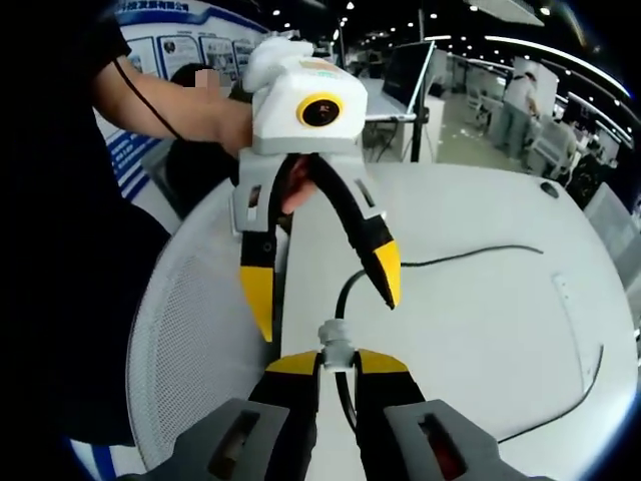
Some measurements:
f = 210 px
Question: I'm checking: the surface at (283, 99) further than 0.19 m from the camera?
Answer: Nope

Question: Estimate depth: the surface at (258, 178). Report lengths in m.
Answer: 0.130 m

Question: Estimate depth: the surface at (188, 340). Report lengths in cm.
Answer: 19.9 cm

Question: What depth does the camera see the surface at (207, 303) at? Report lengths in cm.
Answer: 24.3 cm

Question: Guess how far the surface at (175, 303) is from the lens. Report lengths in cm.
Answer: 20.3 cm

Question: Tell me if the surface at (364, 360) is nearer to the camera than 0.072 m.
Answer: Nope

